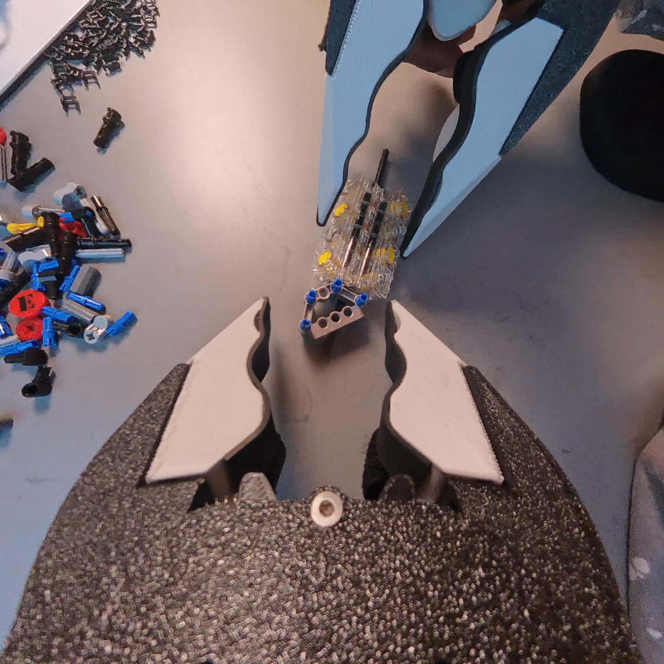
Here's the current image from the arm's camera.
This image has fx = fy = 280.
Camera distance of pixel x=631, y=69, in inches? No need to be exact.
about 9 in
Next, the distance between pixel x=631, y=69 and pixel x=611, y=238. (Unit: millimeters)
about 141 mm
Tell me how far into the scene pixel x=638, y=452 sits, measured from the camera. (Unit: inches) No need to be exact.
about 7 in
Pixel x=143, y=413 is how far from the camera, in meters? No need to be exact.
about 0.08 m
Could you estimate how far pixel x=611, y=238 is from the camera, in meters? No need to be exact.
about 0.22 m
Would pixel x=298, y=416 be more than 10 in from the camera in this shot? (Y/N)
N
